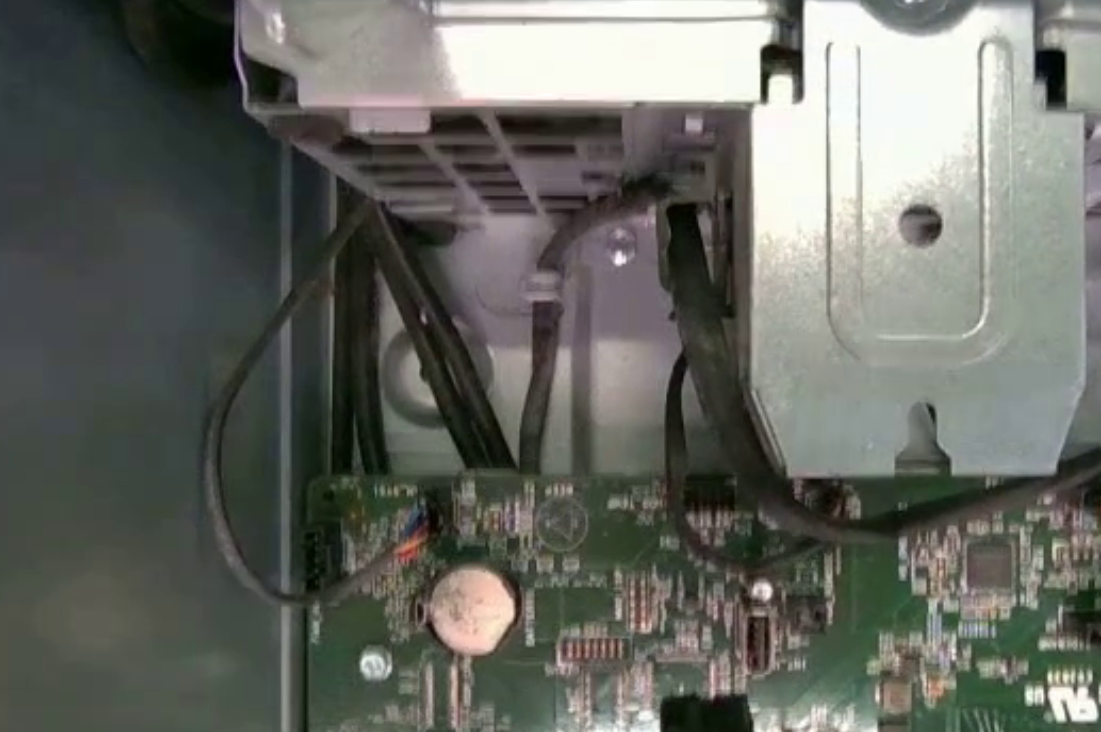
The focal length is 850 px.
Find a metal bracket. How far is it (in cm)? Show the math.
Location: (914, 237)
Endpoints: (752, 168), (1080, 168)
Apparent size = 1080 - 752 = 328 px
True size ≈ 4.8 cm
Depth = focal length × true size / apparent size = 850 × 4.8 / 328 = 12.4 cm
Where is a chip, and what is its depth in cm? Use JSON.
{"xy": [989, 562], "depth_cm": 20.4}
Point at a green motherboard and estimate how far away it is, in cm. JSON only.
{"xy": [999, 662], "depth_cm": 20.5}
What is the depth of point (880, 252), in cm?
12.1
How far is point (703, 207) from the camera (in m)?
0.145
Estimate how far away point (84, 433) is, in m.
0.126
